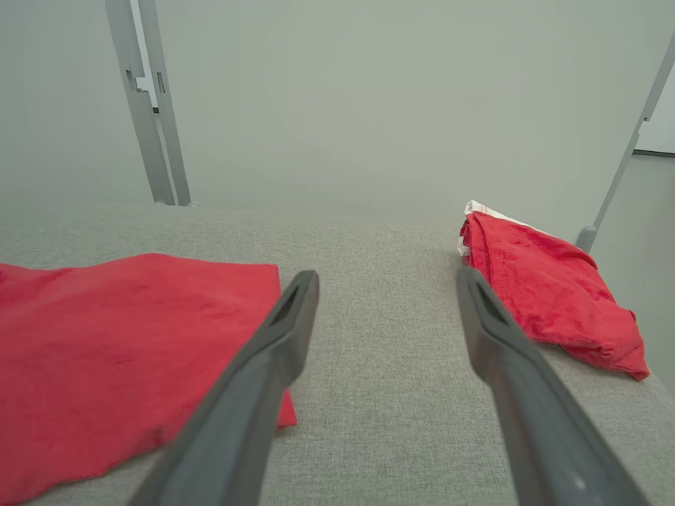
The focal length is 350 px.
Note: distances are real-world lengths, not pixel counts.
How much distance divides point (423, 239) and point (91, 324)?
333 mm

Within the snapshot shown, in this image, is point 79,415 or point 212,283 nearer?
point 79,415

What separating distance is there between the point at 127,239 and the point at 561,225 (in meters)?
0.850

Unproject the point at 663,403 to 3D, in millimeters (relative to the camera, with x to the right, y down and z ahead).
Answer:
(248, 116, 235)

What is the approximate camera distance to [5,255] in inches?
14.34

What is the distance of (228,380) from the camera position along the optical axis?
0.072 meters

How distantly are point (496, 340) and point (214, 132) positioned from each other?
0.753 m

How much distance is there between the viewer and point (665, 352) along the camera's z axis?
3.732 ft

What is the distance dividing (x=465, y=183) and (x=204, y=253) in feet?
1.886

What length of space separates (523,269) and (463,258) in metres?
0.093

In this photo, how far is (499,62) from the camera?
0.618 m

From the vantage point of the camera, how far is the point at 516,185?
0.736m

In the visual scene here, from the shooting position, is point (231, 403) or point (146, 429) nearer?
point (231, 403)

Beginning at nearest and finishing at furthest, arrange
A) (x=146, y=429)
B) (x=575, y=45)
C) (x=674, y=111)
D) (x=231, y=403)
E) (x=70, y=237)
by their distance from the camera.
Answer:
1. (x=231, y=403)
2. (x=146, y=429)
3. (x=70, y=237)
4. (x=575, y=45)
5. (x=674, y=111)

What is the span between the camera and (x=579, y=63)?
0.607m

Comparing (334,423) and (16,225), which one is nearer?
(334,423)

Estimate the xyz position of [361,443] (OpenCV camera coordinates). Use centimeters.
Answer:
(1.5, 11.5, 20.9)

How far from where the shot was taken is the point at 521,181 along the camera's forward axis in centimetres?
73.0

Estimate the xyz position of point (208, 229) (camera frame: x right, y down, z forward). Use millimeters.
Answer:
(-150, -27, 426)

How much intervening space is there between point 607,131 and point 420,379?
739 millimetres

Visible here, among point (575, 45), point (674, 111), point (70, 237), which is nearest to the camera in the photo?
point (70, 237)

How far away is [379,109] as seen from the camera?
0.678 m

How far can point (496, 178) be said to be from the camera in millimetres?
731
